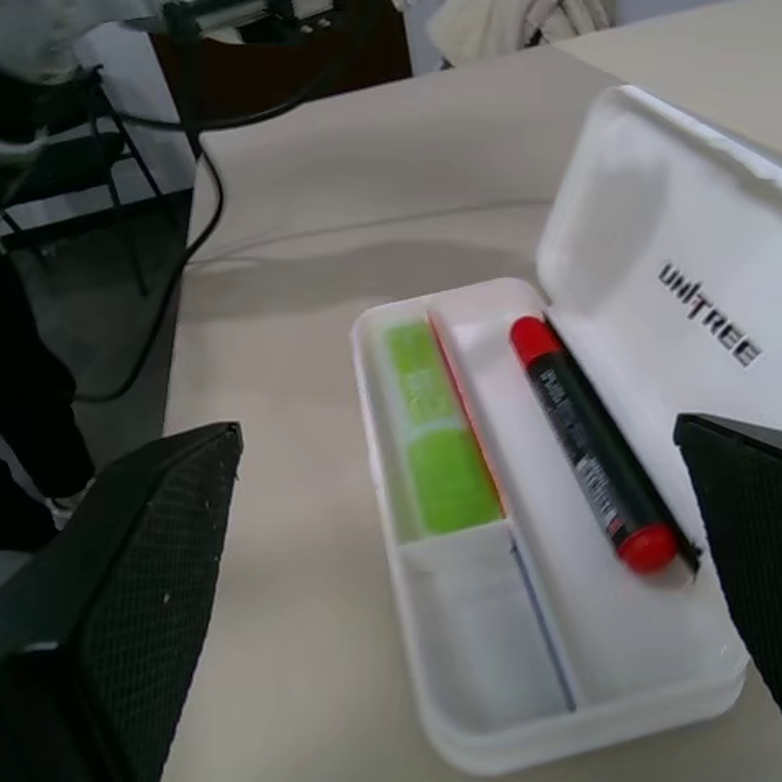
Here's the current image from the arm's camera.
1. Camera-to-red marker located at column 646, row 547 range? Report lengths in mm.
I'd say 188 millimetres.
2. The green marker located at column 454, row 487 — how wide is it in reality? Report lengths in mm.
Probably around 26 millimetres.
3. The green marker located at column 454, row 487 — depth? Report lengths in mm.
I'd say 215 millimetres.
